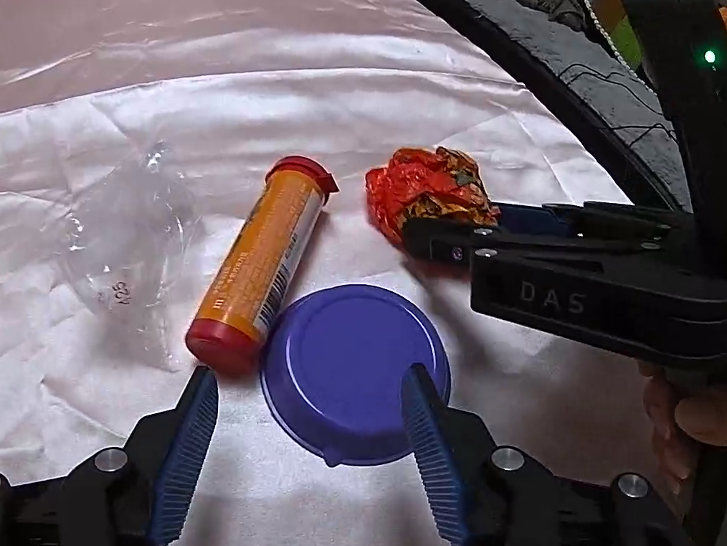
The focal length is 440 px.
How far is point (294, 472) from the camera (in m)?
0.141
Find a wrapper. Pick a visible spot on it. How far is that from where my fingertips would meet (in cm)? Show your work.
Where the fingertips would meet: at (312, 379), depth ≈ 13.1 cm
Wrapper: at (428, 193), depth ≈ 18.8 cm
Forward = object depth - fingertip depth = 18.8 - 13.1 = 5.7 cm
Right of the fingertips ≈ 5.1 cm
Down from the fingertips ≈ -6.6 cm
Straight-line distance = √(forward² + right² + down²) = √(5.7² + 5.1² + (-6.6)²) = 10.1 cm
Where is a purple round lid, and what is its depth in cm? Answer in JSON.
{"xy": [349, 369], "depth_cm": 15.3}
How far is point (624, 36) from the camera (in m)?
1.040
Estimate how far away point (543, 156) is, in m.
0.276
